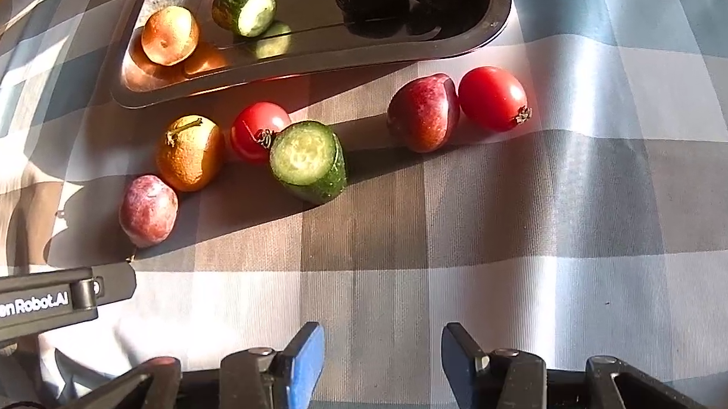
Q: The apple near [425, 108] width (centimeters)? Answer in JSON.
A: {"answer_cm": 3.6}
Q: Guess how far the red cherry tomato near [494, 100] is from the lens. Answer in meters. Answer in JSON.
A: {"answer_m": 0.202}
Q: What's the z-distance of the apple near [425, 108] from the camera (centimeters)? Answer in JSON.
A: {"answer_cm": 20.2}
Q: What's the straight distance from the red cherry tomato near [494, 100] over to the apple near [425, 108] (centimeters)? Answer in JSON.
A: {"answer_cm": 3.4}
